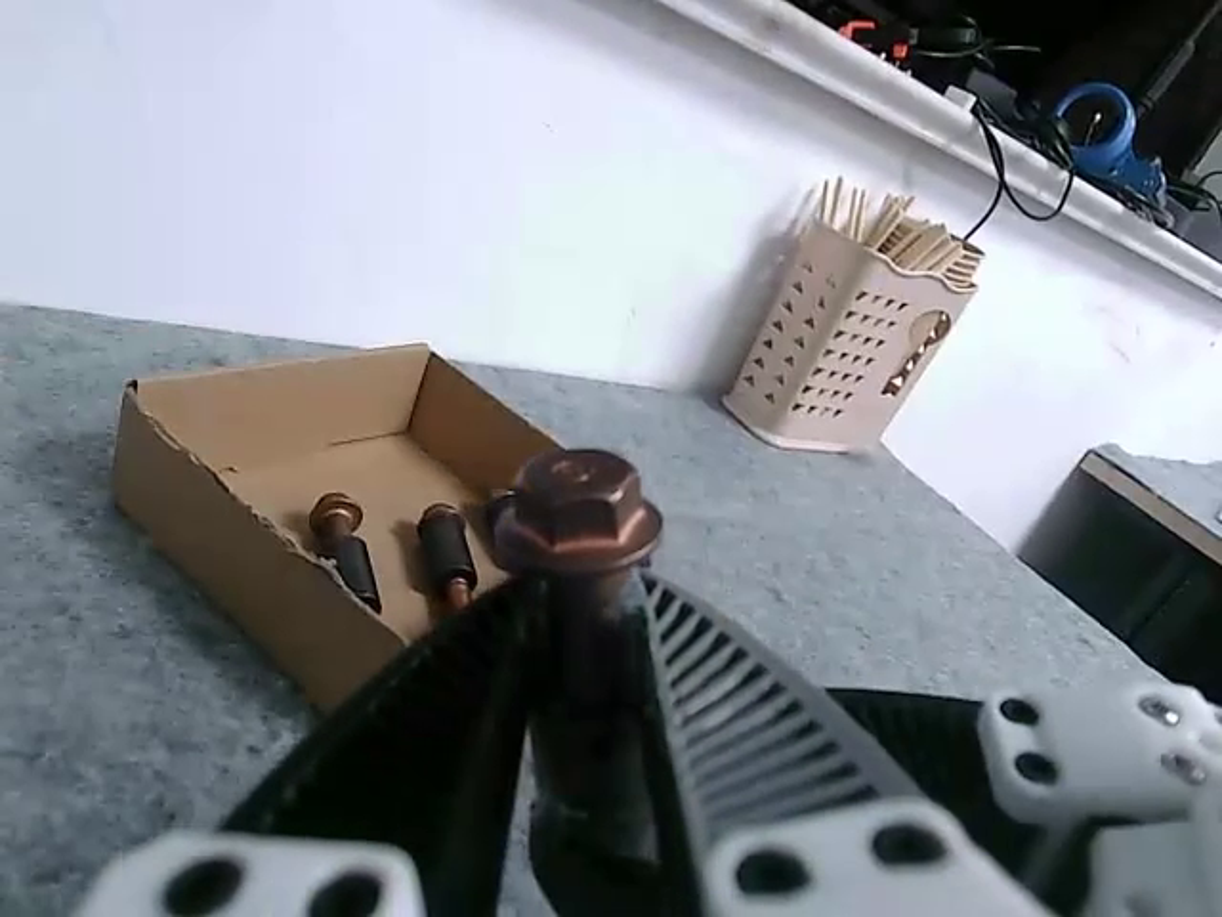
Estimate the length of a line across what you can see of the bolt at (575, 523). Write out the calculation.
Physical span ≈ 1.6 cm
Opposite edges: (575, 449), (575, 575)
Span in pixels = 575 - 449 = 126 px
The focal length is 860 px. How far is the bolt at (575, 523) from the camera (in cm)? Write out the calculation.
Depth = focal length × physical span / span in pixels = 860 × 1.6 / 126 = 10.9 cm
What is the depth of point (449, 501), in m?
0.41
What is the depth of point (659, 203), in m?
0.56
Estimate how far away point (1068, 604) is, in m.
0.61
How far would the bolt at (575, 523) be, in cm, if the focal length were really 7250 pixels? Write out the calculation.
Depth = focal length × physical span / span in pixels = 7250 × 1.6 / 126 = 92.1 cm
